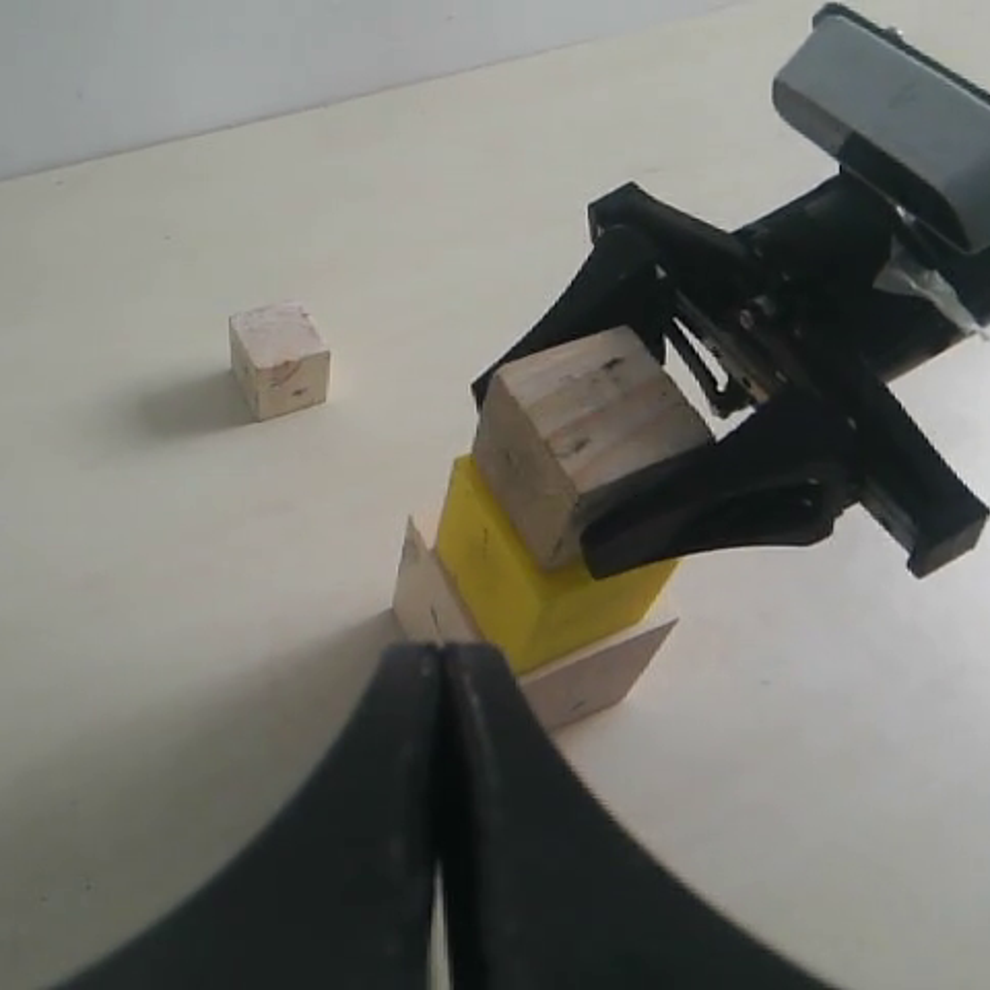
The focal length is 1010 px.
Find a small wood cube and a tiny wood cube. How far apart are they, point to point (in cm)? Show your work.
Small wood cube: pixel (281, 355), depth ≈ 49.1 cm
Tiny wood cube: pixel (578, 413), depth ≈ 29.6 cm
Difference in the image plane ≈ 12.2 cm
Depth difference = 49.1 − 29.6 = 19.5 cm
Distance = √(difference in the image plane² + depth difference²) = √(12.2² + 19.5²) = 23.0 cm
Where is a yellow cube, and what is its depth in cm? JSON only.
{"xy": [537, 613], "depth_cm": 32.3}
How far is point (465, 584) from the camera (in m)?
0.371
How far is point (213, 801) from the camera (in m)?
0.402
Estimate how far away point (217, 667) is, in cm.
43.6
